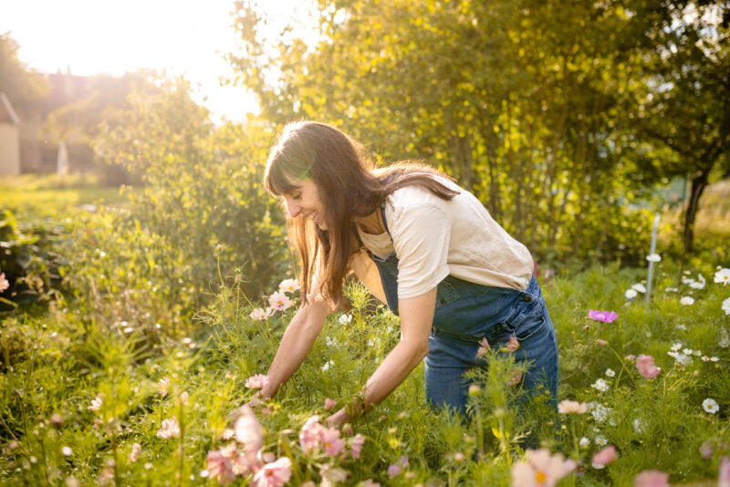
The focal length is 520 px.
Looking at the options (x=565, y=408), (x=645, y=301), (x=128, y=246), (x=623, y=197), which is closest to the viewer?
(x=565, y=408)

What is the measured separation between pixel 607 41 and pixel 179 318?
4248mm

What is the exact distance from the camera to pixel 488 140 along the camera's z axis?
487 cm

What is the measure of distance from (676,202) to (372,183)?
518 cm

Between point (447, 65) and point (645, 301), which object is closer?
point (645, 301)

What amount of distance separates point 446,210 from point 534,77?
142 inches

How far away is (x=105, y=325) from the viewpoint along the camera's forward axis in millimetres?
3455

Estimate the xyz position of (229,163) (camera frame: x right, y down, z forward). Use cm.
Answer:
(-101, -60, 390)

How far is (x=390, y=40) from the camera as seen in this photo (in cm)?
410

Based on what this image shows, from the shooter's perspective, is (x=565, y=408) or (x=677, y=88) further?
(x=677, y=88)

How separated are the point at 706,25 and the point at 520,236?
276cm

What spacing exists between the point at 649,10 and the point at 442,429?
5106 mm

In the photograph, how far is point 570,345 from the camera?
7.94 feet

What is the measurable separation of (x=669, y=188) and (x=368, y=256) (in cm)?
516

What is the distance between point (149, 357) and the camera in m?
3.33

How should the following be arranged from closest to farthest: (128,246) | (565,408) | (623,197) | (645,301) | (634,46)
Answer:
(565,408)
(645,301)
(128,246)
(634,46)
(623,197)

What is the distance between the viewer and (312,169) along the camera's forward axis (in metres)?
1.64

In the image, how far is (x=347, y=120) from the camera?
3908mm

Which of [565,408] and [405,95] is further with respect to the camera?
[405,95]

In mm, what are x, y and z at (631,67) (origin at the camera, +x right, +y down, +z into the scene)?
(2600, -1711, 5086)

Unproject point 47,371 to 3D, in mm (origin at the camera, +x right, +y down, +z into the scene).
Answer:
(-1345, 544, 2215)

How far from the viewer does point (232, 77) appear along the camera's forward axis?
4.04 metres

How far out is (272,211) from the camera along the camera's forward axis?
3.87 meters
